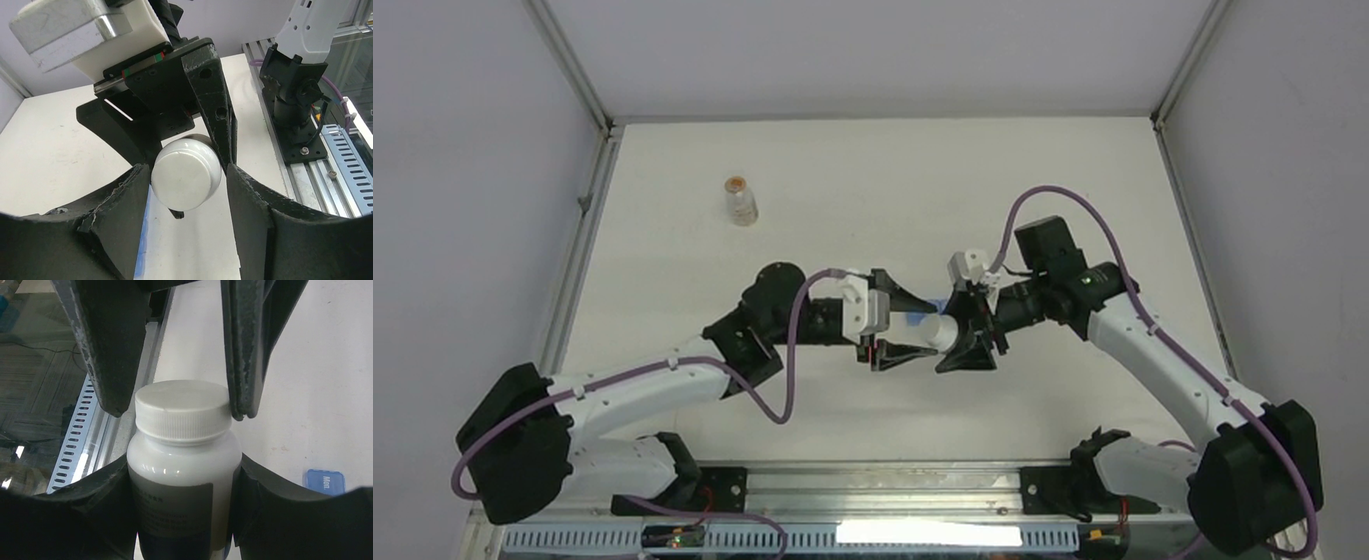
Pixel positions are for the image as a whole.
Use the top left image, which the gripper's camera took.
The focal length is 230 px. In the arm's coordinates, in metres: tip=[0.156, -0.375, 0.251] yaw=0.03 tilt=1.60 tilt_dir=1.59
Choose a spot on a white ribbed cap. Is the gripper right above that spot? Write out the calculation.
White ribbed cap: pixel (186, 173)
Going straight down, the gripper lands at: (186, 169)
Offset right in the picture ≈ 0.002 m
Offset up in the picture ≈ -0.009 m
Picture right, in the arm's axes = (cos(yaw), sin(yaw)) = (cos(0.03), sin(0.03)) = (1.000, 0.030)
Picture up, in the arm's axes = (-sin(yaw), cos(yaw)) = (-0.030, 1.000)
Move = offset right * picture right + offset up * picture up = 0.002 * (1.000, 0.030) + (-0.009) * (-0.030, 1.000) = (0.002, -0.009) m
New position = tip + move = (0.156, -0.375) + (0.002, -0.009) = (0.158, -0.384) m
Length of the move = sqrt(0.002^2 + (-0.009)^2) = 0.009 m
Lined up (within 0.02 m)? 0.009 < 0.02, so yes
